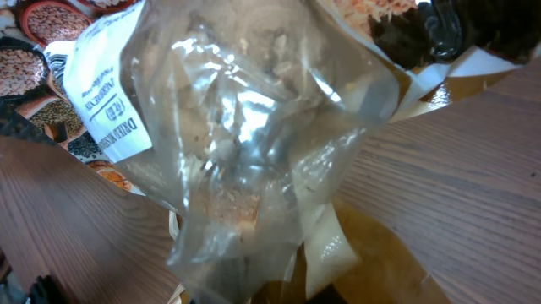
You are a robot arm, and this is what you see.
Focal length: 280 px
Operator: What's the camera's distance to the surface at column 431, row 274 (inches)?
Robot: 11.4
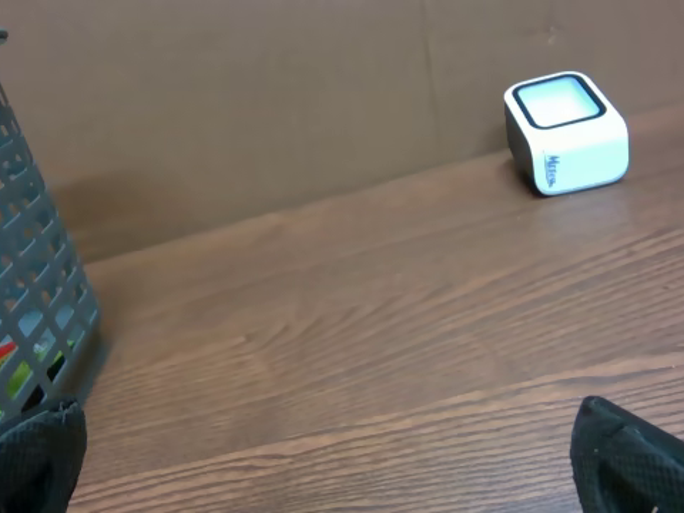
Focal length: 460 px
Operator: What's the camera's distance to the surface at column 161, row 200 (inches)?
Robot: 24.3
